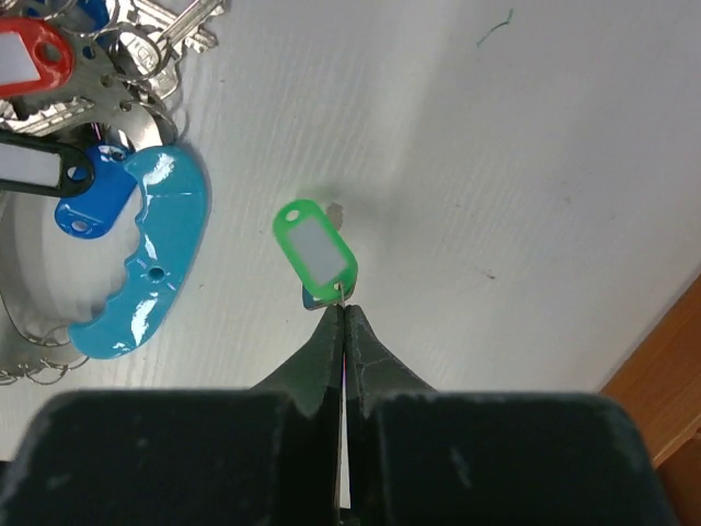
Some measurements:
Someone facing the camera is told to glance toward the blue handle @ 169,178. With 12 o'clock straight ahead, should they glance nearer 9 o'clock or 3 o'clock? -> 3 o'clock
Sorting the blue handle @ 169,178 and the green-tagged key @ 322,260 by pixel row counted from the top, largest first, which ends up first in the list: the blue handle @ 169,178 or the green-tagged key @ 322,260? -> the green-tagged key
To narrow the gap between the green-tagged key @ 322,260 and the blue clip @ 85,216 by nudging only the blue clip @ 85,216, which side of the blue clip @ 85,216 do you touch, left or right, in the camera's view? -> left
If the arm adds an item to the left end of the row formed by the green-tagged key @ 322,260 and the blue handle @ 169,178, which one does it go next to, the green-tagged key @ 322,260 or the blue handle @ 169,178? -> the blue handle
If you cut the photo in half but wanted to keep the blue clip @ 85,216, which half would you keep, right or left? -> left
